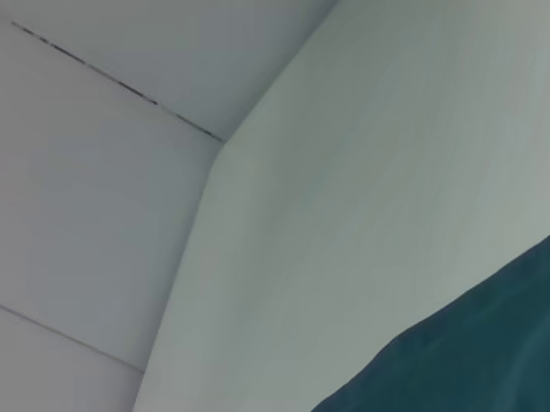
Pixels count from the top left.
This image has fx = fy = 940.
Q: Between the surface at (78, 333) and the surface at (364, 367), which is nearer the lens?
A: surface at (364, 367)
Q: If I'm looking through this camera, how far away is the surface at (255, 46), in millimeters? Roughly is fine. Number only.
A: 1232
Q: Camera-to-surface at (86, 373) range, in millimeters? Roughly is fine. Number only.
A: 1087
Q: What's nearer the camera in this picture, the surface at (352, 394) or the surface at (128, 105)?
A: surface at (352, 394)
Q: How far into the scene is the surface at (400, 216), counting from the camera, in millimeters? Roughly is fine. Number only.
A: 636
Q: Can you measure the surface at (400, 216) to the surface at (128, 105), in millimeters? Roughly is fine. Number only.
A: 752
